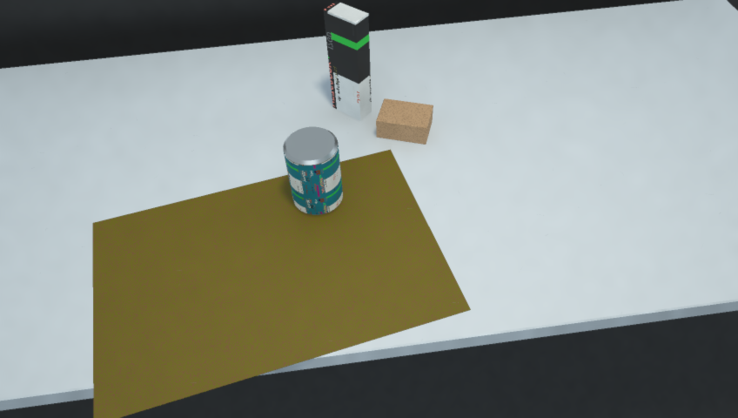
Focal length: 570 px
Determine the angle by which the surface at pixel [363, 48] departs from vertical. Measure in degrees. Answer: approximately 0°
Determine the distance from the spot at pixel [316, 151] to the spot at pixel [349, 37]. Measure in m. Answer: approximately 0.20 metres
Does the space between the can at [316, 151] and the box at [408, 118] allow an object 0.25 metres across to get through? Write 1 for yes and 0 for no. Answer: 0
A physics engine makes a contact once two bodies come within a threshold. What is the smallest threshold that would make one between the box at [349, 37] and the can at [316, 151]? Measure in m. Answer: approximately 0.14 metres
